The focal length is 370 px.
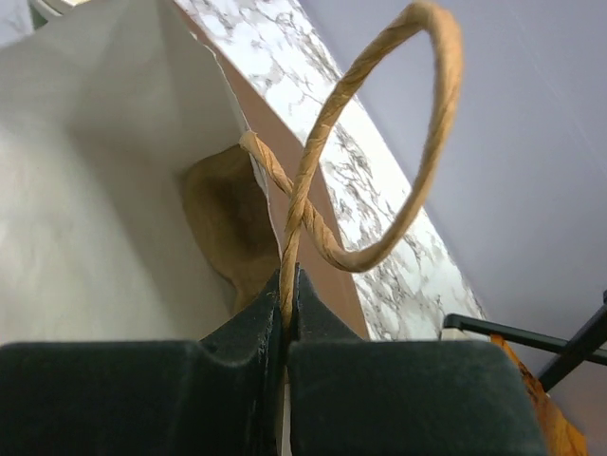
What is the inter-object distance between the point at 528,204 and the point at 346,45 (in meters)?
0.367

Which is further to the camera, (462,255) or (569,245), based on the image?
(462,255)

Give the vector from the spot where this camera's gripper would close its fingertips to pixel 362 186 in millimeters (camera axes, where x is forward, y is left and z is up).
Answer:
(401, -90, 83)

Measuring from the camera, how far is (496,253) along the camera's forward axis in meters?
0.578

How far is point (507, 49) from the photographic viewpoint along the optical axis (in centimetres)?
45.5

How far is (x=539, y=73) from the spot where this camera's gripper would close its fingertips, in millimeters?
463

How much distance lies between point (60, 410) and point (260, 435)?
1.85 inches

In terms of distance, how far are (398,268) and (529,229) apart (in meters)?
0.196

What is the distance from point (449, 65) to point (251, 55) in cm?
48.5

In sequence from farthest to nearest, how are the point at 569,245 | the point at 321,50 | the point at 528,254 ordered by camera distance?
the point at 321,50
the point at 528,254
the point at 569,245

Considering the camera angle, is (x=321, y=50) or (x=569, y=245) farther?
(x=321, y=50)

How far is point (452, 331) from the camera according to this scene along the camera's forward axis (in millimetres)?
523

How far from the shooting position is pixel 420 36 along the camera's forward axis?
1.693 feet

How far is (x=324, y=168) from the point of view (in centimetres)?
51.5

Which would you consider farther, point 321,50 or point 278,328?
point 321,50

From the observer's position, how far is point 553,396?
609mm

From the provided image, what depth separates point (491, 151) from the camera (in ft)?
1.702

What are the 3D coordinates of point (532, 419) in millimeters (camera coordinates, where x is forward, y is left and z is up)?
(31, -19, -16)

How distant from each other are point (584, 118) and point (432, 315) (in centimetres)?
31.5

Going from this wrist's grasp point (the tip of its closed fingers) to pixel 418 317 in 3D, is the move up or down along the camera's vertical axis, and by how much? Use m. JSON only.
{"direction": "down", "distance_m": 0.105}

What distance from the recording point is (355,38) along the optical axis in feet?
1.897

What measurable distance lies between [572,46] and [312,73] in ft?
1.077

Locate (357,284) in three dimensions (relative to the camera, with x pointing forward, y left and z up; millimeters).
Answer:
(485, -66, -71)

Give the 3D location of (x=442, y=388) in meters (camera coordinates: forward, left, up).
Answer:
(0.031, -0.012, -0.013)

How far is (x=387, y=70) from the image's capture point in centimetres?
56.8

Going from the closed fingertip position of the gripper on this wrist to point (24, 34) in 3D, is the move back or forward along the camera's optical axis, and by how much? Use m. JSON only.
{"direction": "forward", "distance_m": 0.201}

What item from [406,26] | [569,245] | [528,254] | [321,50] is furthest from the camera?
[321,50]
